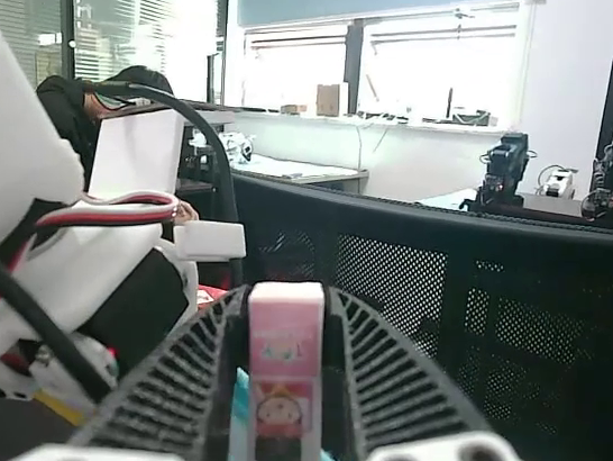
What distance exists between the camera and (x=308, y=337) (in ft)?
0.414

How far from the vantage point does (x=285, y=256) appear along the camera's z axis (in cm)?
55.5

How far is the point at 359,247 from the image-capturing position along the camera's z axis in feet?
1.625

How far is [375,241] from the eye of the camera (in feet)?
1.577

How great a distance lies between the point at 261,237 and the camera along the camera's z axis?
56.6 centimetres

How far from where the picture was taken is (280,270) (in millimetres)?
565

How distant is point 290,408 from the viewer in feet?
0.421

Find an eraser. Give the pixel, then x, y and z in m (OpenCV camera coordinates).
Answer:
(285,385), at (-0.005, 0.039, 0.128)

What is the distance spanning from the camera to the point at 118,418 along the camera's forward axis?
0.289ft
